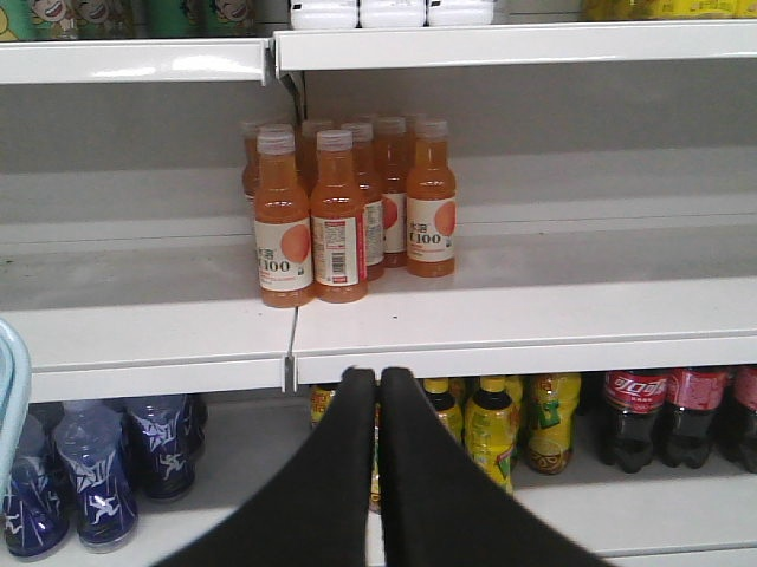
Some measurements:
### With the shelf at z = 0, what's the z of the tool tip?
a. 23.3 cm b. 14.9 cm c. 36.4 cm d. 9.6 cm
a

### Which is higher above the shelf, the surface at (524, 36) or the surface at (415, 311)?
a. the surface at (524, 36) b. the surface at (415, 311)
a

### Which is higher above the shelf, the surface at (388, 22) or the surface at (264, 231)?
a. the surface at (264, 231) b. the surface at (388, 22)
b

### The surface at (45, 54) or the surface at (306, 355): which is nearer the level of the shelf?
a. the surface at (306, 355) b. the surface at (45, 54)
a

